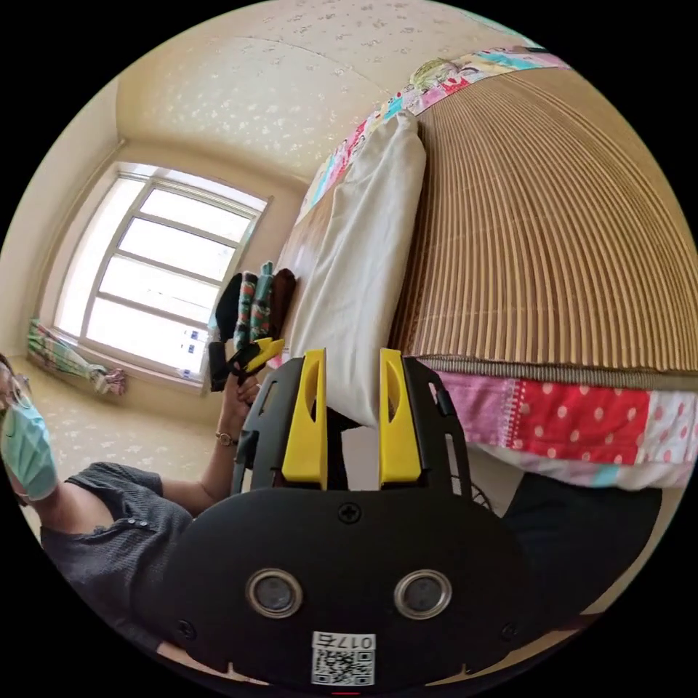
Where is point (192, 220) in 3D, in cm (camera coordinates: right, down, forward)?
(-140.5, -123.2, 125.4)

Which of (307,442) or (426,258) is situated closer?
(307,442)

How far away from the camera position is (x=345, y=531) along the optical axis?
0.040 m

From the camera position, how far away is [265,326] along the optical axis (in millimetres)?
622

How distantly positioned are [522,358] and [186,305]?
1904 millimetres

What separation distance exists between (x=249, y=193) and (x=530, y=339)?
217.0cm

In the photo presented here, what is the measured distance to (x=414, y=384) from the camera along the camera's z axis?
9.2cm

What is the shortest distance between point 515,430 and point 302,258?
78.1 centimetres

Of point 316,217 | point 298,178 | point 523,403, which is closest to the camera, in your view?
point 523,403

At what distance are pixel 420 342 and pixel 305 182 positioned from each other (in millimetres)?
2032

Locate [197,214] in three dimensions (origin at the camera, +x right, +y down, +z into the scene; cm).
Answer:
(-138.0, -131.0, 126.9)

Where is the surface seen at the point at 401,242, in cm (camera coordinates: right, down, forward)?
(6.4, -14.0, 21.9)

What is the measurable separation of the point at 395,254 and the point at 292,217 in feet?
6.007

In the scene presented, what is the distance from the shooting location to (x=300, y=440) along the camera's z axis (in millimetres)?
70

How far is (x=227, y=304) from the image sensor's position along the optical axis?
84.3 cm

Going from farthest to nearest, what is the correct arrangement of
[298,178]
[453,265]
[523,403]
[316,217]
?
1. [298,178]
2. [316,217]
3. [453,265]
4. [523,403]

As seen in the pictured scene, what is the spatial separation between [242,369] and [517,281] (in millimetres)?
443

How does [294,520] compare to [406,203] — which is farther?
[406,203]

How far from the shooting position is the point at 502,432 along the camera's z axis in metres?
0.123

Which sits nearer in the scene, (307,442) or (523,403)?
(307,442)

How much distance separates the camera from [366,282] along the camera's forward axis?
0.834ft

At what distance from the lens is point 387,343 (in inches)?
8.64

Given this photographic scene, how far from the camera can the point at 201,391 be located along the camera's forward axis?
4.346 ft
